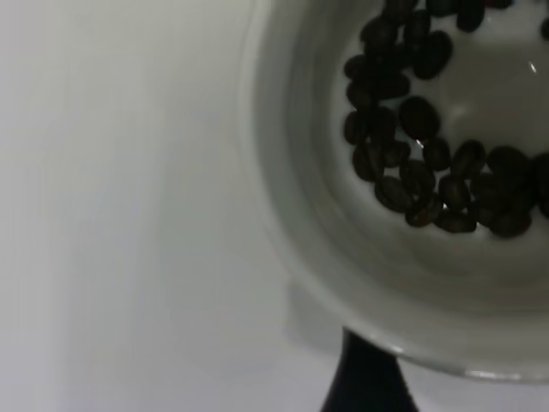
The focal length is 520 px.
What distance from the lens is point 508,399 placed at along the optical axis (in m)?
0.19

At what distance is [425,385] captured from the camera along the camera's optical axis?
19.6cm

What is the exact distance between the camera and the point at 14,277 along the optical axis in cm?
24.2

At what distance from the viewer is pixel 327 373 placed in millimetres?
94

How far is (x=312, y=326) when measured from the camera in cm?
19.7

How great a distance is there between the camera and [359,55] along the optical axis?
17.2 cm

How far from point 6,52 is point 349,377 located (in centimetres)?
19.7

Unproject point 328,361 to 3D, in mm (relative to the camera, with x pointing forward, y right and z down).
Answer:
(98, 9, 28)

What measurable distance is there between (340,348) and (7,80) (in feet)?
0.62

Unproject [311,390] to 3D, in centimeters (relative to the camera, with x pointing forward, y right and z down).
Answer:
(9.0, 0.5, 3.0)

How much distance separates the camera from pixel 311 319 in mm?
197

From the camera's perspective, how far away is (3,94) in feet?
0.72

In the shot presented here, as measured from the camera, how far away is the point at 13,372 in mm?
254

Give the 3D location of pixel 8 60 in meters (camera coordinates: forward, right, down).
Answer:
(0.216, -0.111, -0.062)
